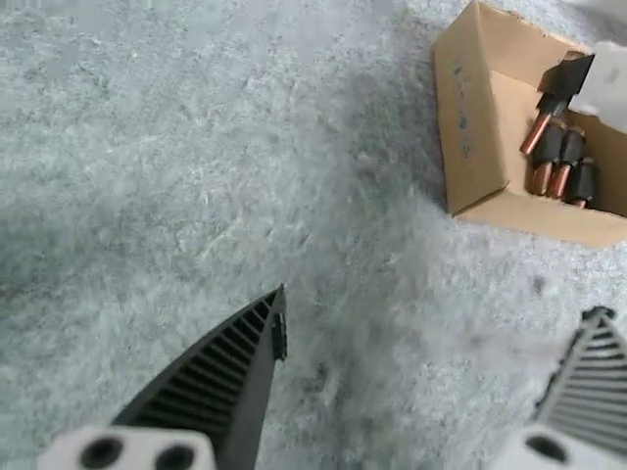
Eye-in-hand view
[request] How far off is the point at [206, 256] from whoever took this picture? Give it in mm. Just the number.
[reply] 229
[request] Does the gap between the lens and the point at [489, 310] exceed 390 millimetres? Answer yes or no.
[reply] no
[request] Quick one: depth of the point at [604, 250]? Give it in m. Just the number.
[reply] 0.356
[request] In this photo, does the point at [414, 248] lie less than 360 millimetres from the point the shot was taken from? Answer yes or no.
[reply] yes
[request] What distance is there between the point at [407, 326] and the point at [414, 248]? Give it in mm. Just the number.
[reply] 51
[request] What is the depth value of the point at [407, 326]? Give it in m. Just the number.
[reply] 0.262
